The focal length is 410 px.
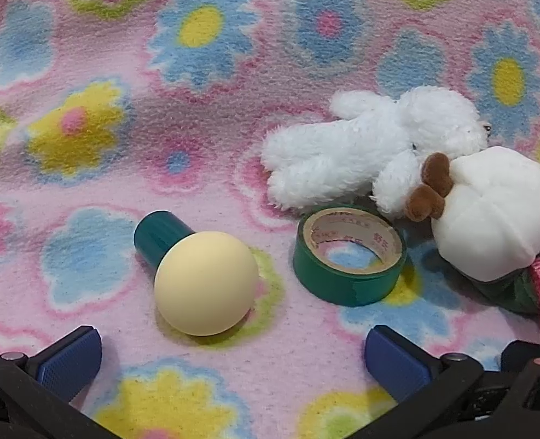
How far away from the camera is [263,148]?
0.673ft

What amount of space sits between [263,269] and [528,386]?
0.393ft

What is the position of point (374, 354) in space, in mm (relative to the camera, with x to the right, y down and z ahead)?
(36, 45, 129)

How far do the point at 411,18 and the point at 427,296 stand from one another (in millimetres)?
153

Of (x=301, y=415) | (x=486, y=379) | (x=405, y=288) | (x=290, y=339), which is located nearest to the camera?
(x=486, y=379)

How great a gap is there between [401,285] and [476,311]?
0.04m

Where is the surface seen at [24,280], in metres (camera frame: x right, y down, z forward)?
(-0.105, 0.026, 0.151)

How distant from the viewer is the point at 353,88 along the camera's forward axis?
8.45 inches

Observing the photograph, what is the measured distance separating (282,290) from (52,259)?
4.01 inches

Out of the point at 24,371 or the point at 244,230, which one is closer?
the point at 24,371

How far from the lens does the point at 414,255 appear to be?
0.19m

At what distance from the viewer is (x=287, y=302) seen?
0.16m

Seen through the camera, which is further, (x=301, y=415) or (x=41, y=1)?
(x=41, y=1)

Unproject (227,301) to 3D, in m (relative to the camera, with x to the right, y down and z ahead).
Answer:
(-0.014, 0.028, 0.135)

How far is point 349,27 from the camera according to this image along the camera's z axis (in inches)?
8.02

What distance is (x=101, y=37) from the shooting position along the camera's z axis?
205 millimetres

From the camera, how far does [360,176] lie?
0.18m

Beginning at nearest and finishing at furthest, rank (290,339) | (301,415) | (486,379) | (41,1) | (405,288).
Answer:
(486,379) → (301,415) → (290,339) → (405,288) → (41,1)

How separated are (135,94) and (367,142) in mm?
117

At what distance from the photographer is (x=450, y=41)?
8.20 inches

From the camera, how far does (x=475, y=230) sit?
0.14m

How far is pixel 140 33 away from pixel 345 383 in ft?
0.67

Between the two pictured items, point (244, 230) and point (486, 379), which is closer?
point (486, 379)
